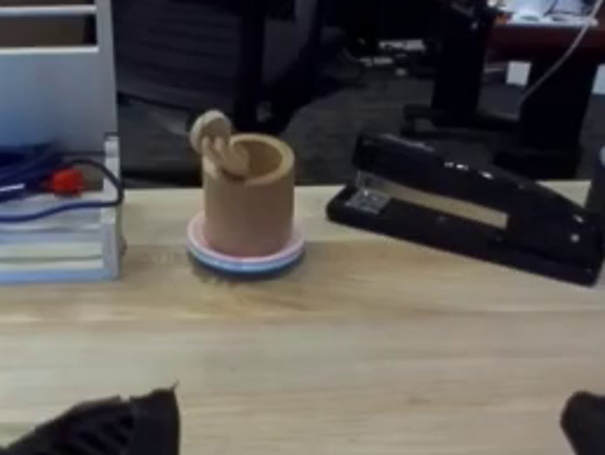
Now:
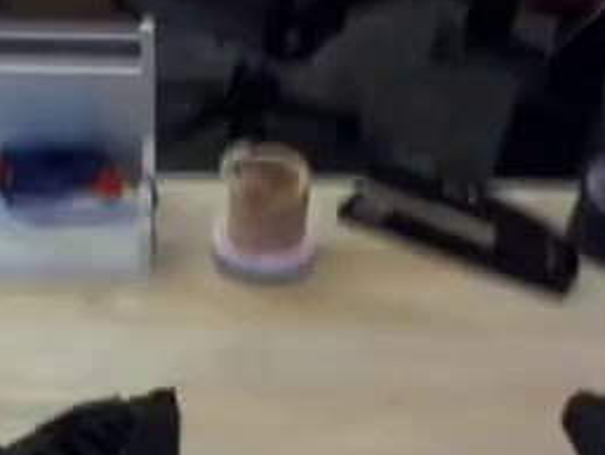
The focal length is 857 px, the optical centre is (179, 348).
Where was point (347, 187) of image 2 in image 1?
[333, 187]
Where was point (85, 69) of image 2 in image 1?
[36, 54]
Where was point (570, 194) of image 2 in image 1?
[581, 181]
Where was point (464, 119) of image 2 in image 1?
hidden
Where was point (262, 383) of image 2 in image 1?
[255, 386]
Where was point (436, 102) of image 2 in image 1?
hidden
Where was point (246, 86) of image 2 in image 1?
hidden
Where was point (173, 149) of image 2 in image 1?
hidden
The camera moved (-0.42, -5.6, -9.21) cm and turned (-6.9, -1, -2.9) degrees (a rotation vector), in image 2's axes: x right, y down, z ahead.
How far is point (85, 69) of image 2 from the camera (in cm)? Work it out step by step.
Same point in image 1: (36, 54)
Lens distortion: small
Corrected for the turn = (36, 54) rotated by (6.9, 1, 2.9) degrees = (63, -73)
Disparity in y = -73 - 69 = -142 px
Pixels from centre = -73 - 348 = -421 px
Depth = (focal length * move down - pixels from centre * move ahead) / disparity = (857 * (-5.6) - (-421) * (-9.21)) / (-142) = (-4799.2 - 3877.41) / (-142) = -8676.61 / (-142) = 61.1 cm
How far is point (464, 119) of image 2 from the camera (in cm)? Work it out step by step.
Same point in image 1: hidden, so can't triangulate
Depth ~ 254.6 cm
